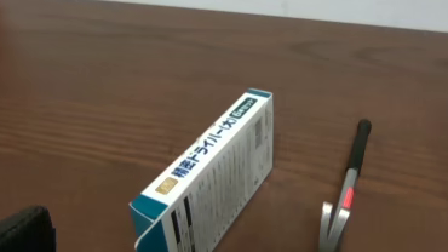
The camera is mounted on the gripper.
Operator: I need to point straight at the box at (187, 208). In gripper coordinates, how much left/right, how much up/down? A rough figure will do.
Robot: left by 2 in, down by 4 in
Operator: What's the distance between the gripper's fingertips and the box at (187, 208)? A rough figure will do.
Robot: about 6 in
